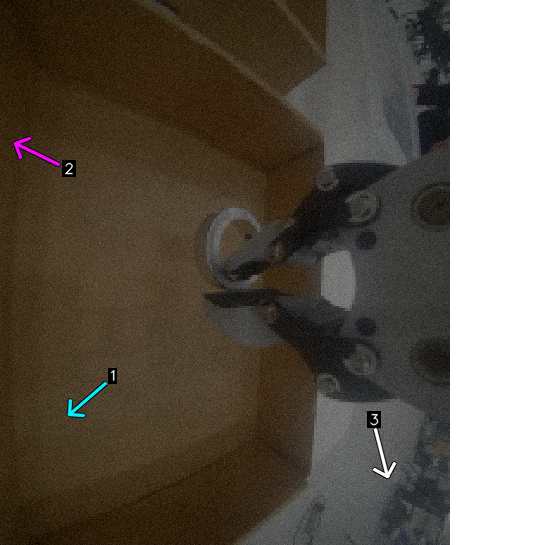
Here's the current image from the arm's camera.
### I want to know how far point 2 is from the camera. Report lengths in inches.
4.0 in

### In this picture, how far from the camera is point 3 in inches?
103.3 in

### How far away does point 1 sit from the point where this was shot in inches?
4.9 in

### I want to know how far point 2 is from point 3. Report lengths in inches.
180.0 in

